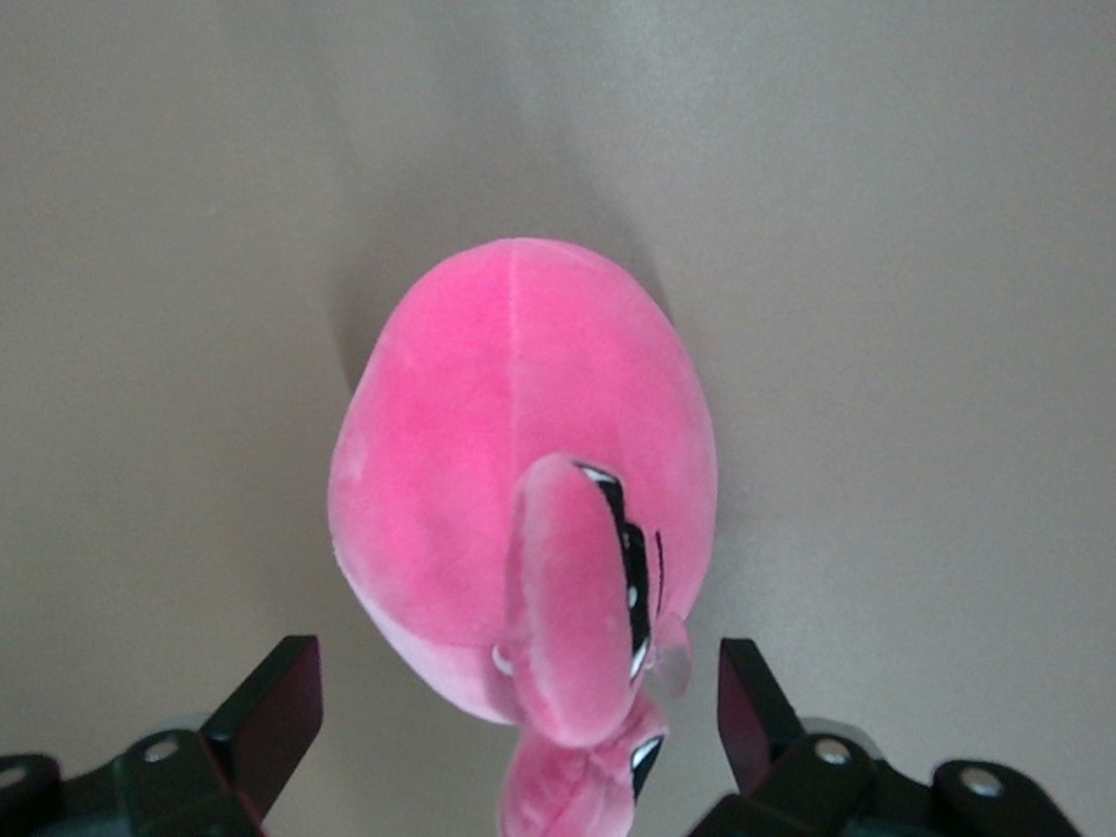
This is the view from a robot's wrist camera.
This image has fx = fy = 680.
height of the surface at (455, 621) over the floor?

about 14.0 centimetres

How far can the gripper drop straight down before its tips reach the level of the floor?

about 16.6 centimetres

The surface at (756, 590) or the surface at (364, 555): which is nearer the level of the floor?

the surface at (756, 590)

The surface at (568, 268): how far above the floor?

about 7.5 centimetres

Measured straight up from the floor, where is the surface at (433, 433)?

about 12.1 centimetres

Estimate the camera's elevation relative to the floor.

about 30.2 centimetres

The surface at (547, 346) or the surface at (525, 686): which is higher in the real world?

the surface at (525, 686)

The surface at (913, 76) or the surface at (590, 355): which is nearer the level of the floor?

the surface at (913, 76)

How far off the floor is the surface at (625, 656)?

about 17.4 centimetres

